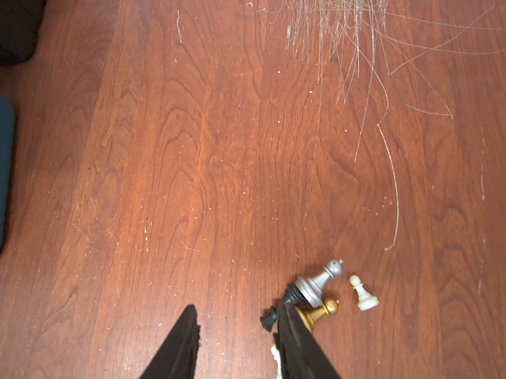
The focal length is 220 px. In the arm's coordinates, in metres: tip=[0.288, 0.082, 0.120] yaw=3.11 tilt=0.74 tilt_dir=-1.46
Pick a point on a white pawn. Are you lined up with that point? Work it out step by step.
White pawn: at (367, 301)
Where the gripper would land if lowered vertically: (257, 286)
Offset right in the picture ~ 0.088 m
Offset up in the picture ~ -0.007 m
Picture right, in the arm's axes = (cos(yaw), sin(yaw)) = (cos(3.11), sin(3.11)) = (-1.000, 0.032)
Picture up, in the arm's axes = (-sin(yaw), cos(yaw)) = (-0.032, -1.000)
Move = offset right * picture right + offset up * picture up = 0.088 * (-1.000, 0.032) + (-0.007) * (-0.032, -1.000) = (-0.088, 0.010) m
New position = tip + move = (0.288, 0.082) + (-0.088, 0.010) = (0.200, 0.092) m
Distance to move = sqrt((-0.088)**2 + 0.010**2) = 0.089 m
Lined up (within 0.02 m)? 0.089 >= 0.02, so no
